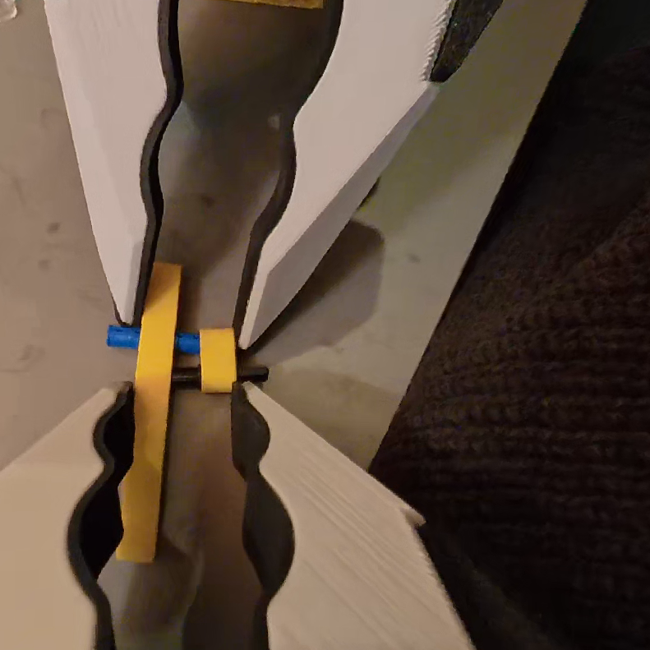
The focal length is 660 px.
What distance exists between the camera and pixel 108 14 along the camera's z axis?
0.123 metres

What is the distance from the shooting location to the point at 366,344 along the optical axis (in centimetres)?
16.9

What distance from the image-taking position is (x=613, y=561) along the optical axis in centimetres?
11.0

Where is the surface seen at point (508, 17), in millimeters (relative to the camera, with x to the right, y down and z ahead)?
(47, -82, 223)

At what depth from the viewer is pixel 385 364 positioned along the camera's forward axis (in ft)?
0.549

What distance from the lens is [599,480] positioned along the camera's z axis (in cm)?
11.9

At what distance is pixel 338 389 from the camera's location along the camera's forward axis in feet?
0.531

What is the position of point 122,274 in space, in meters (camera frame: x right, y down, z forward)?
(-0.045, -0.010, 0.142)

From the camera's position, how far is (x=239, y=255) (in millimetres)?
173

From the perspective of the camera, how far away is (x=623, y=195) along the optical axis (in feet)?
0.598

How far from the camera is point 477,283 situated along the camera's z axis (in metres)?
0.181

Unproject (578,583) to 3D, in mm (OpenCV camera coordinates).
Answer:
(40, 43, 111)
